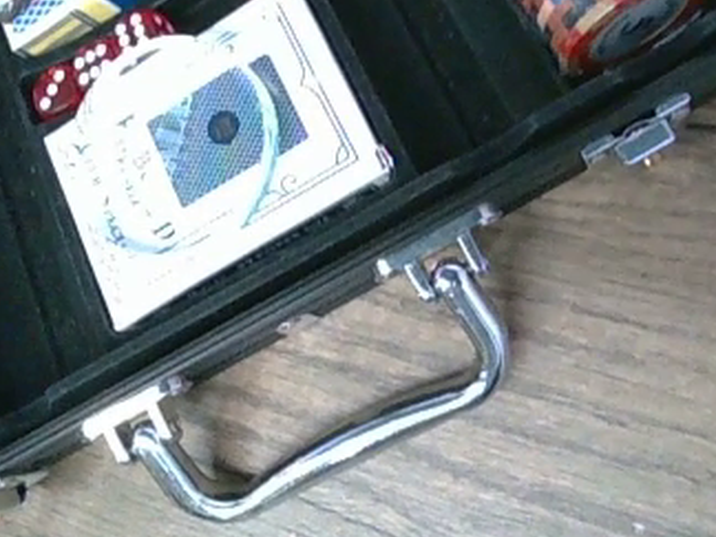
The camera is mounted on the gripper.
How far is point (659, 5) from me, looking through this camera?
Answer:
0.195 metres
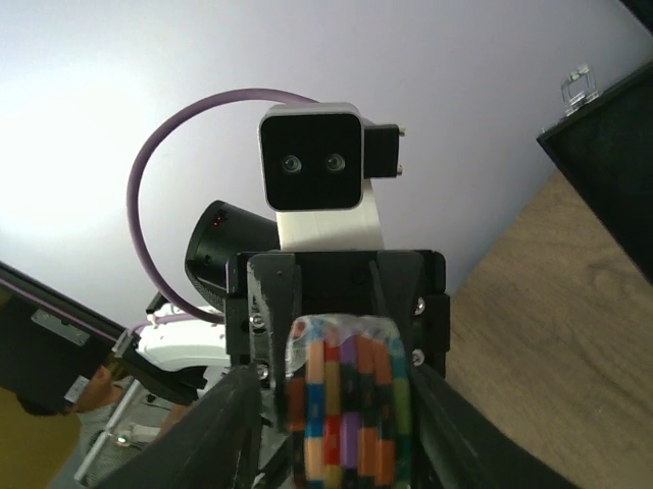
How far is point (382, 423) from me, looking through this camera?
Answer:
0.077 metres
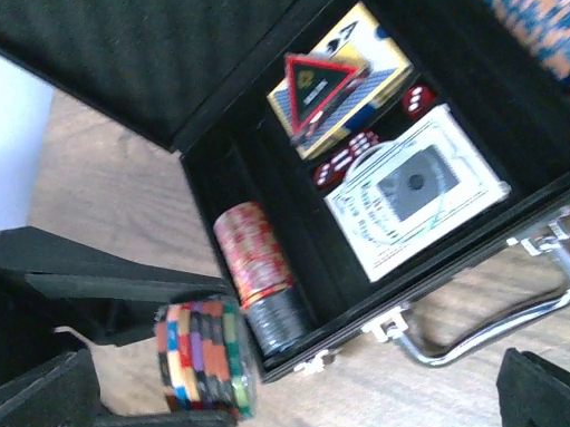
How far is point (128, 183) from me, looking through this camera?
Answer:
0.485 metres
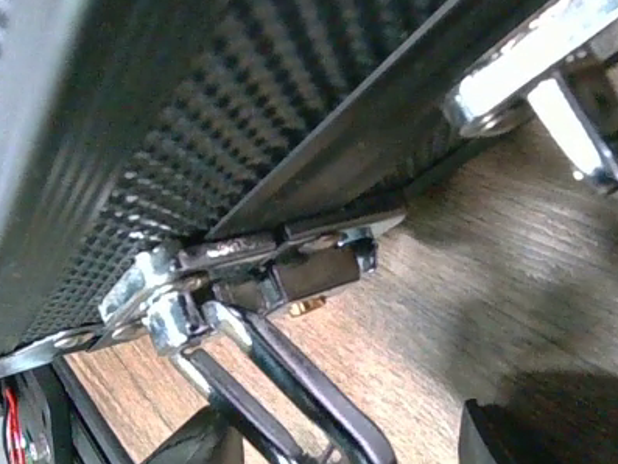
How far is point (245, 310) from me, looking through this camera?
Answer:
0.076 metres
